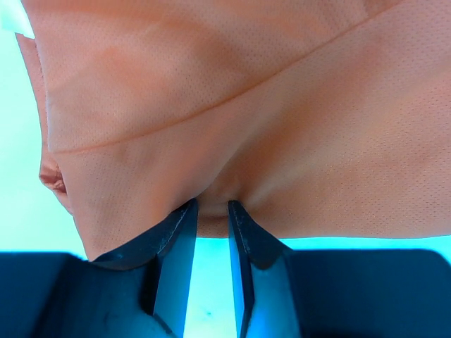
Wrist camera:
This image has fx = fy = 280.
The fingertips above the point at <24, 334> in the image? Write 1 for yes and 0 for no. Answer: 1
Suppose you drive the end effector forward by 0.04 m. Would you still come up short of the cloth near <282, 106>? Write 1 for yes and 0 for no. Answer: 0
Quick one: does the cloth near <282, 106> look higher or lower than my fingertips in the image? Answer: higher
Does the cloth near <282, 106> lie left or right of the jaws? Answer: right
